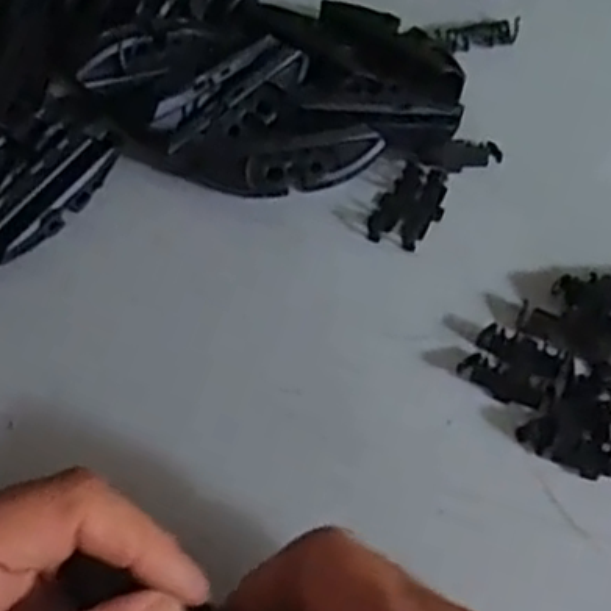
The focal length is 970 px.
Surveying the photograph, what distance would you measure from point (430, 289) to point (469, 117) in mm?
78

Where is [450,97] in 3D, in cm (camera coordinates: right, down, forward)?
(5.9, -8.4, 39.0)

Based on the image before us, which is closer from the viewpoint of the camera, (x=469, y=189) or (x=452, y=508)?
(x=452, y=508)

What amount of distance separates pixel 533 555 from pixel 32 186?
0.233 meters

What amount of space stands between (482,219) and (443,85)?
0.058 meters

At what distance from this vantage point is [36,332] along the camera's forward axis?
1.216ft

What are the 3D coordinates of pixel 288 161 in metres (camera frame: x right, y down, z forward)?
(-0.007, -0.056, 0.378)

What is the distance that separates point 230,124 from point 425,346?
11.8 centimetres

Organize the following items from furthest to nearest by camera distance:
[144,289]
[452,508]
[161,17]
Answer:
[161,17] → [144,289] → [452,508]

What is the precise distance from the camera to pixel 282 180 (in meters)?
0.380

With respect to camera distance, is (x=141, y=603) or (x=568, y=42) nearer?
(x=141, y=603)

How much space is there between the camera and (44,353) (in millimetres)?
367

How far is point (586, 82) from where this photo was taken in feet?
1.317

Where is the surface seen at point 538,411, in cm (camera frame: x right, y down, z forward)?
(8.2, 3.8, 34.5)

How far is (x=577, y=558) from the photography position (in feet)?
1.075

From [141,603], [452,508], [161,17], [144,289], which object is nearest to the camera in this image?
[141,603]

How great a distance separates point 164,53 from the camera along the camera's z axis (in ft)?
1.291

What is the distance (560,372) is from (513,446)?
0.104ft

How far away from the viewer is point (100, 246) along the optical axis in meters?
0.379

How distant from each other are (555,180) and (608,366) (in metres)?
0.081

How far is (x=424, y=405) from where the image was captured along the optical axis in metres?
0.350

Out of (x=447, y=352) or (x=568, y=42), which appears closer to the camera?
(x=447, y=352)

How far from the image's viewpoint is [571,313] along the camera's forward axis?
35.6 centimetres
